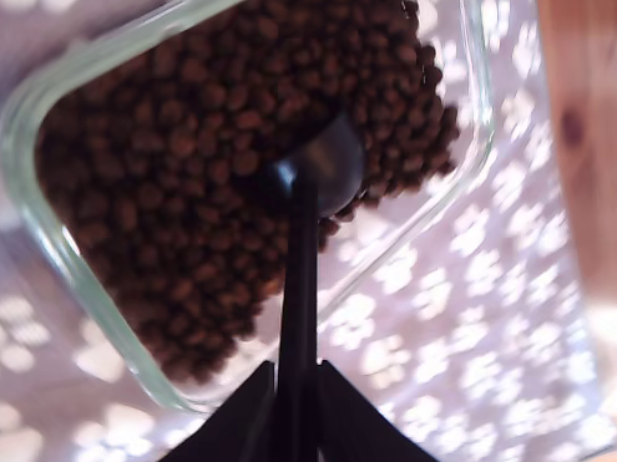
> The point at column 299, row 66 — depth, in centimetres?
About 21.3 cm.
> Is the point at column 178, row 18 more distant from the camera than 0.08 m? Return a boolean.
True
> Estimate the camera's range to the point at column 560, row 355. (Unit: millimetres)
About 471 mm.
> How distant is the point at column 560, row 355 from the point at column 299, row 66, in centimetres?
About 37.1 cm.
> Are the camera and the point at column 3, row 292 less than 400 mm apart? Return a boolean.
True
